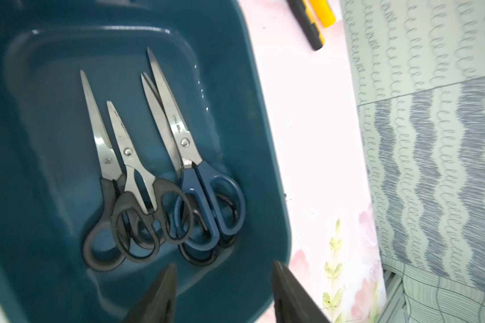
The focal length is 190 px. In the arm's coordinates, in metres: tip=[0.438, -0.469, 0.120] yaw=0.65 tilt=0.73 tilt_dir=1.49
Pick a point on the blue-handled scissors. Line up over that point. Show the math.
Blue-handled scissors: pixel (202, 177)
Spot straight below the gripper: (180, 238)
Offset right in the image: about 0.017 m
Offset up in the image: about 0.046 m
Image right, in the arm's axes = (cos(yaw), sin(yaw)) = (cos(0.65), sin(0.65)) = (0.796, 0.605)
Image up, in the arm's axes = (-sin(yaw), cos(yaw)) = (-0.605, 0.796)
Move = offset right * image right + offset up * image up = 0.017 * (0.796, 0.605) + 0.046 * (-0.605, 0.796) = (-0.014, 0.047) m
Target = tip + move = (0.438, -0.469) + (-0.014, 0.047) = (0.424, -0.422) m
Distance to move = sqrt((-0.014)^2 + 0.047^2) = 0.049 m
Lined up already (within 0.02 m)? 0.049 >= 0.02, so no
